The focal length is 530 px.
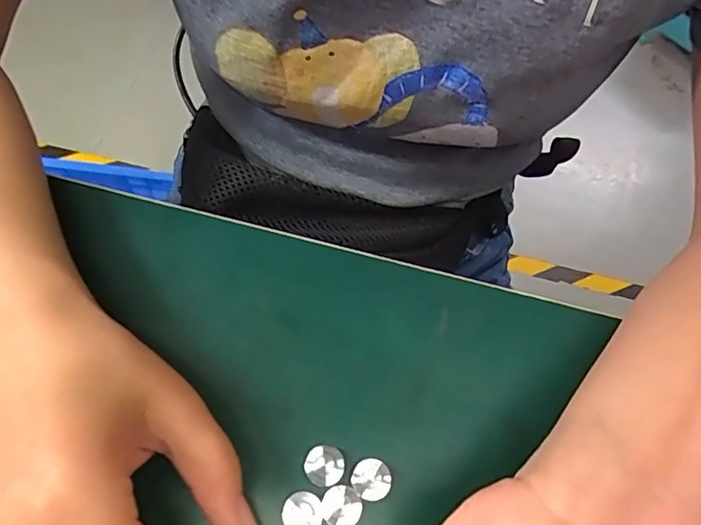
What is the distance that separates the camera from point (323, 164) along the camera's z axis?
34.7 centimetres

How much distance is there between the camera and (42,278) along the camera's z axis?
196 millimetres

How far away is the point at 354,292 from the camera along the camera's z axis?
0.26 meters

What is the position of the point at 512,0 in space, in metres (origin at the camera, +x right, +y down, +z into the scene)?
(0.066, -0.106, 0.215)

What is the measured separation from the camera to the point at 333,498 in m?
0.21

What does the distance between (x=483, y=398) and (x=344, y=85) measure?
16.1 centimetres

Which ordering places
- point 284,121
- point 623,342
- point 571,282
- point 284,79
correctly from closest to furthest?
1. point 623,342
2. point 284,79
3. point 284,121
4. point 571,282

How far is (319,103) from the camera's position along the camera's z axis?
0.28 meters

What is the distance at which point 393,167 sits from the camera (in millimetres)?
338

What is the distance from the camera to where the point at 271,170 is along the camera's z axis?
1.182ft

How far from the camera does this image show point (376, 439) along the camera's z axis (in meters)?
0.22

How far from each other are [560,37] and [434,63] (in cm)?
5.4

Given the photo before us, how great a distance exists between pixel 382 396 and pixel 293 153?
181 mm

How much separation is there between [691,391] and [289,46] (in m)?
0.21

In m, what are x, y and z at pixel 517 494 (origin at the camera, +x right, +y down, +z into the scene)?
(0.050, 0.070, 0.159)

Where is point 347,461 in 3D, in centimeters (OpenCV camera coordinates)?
(-0.1, 8.0, 21.5)

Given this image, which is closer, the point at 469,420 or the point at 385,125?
the point at 469,420

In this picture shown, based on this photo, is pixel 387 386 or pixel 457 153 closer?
pixel 387 386

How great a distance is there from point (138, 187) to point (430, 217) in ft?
2.48

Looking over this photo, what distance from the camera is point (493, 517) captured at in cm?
15.7

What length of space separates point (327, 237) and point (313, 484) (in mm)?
177

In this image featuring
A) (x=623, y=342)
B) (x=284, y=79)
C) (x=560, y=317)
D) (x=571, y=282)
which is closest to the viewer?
(x=623, y=342)
